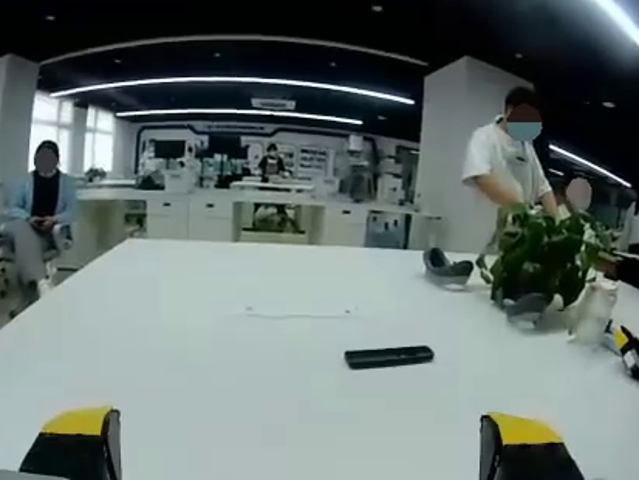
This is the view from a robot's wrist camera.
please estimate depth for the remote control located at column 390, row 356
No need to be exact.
48 centimeters.
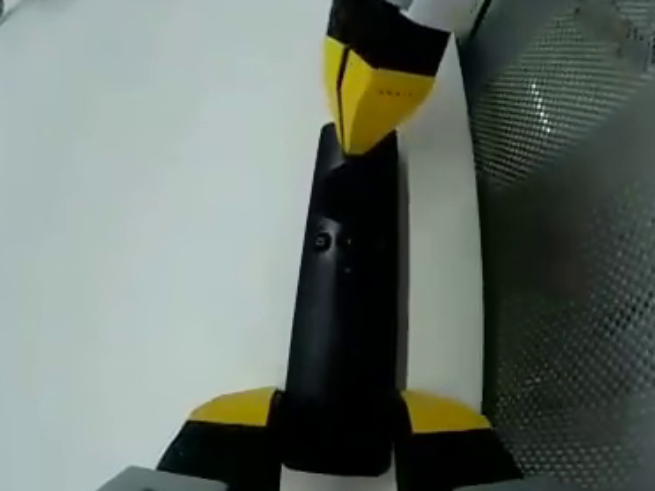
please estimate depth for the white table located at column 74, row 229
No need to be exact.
17 centimeters.
